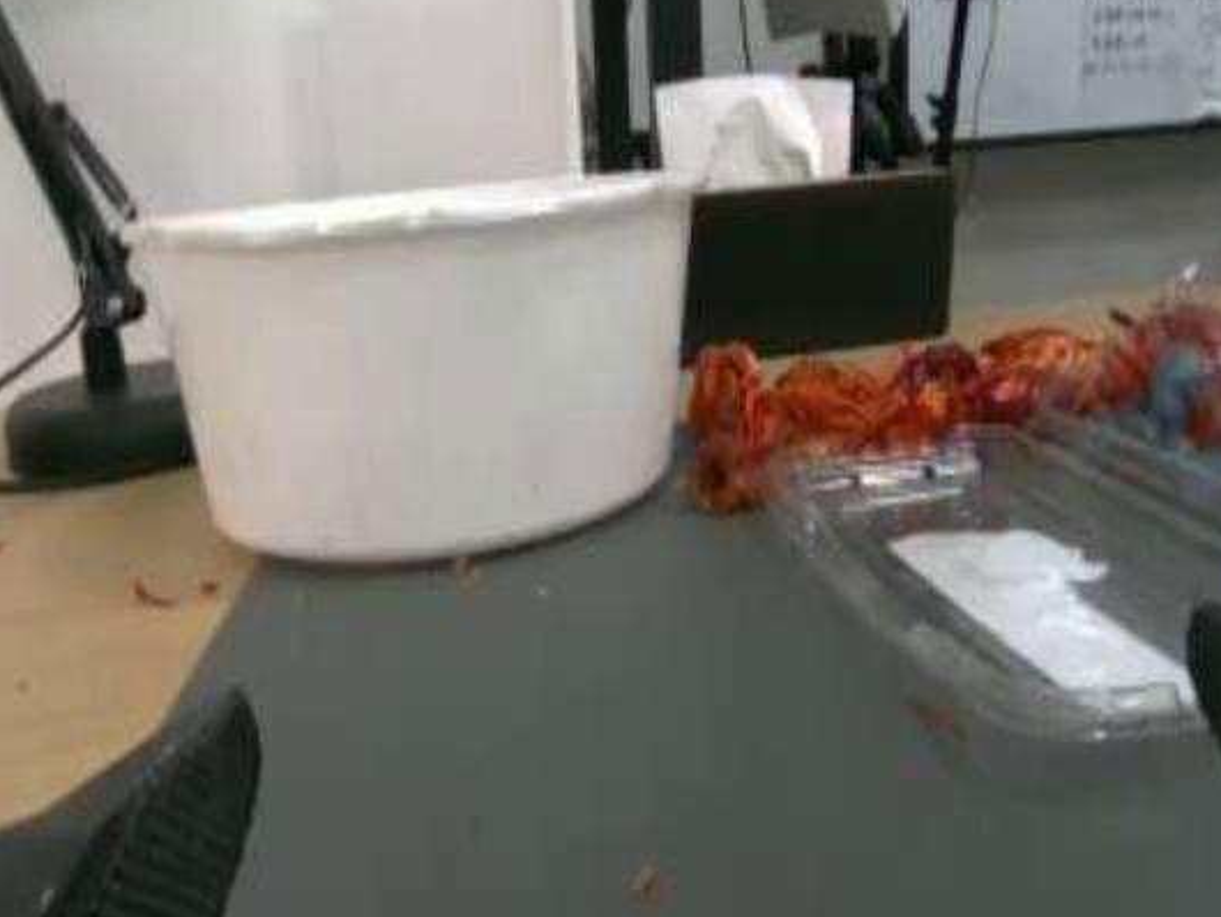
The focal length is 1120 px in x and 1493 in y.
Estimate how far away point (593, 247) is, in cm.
38.2
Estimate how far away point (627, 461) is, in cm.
42.4
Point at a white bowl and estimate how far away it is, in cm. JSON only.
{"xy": [427, 372], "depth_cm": 37.2}
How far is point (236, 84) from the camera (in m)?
0.732
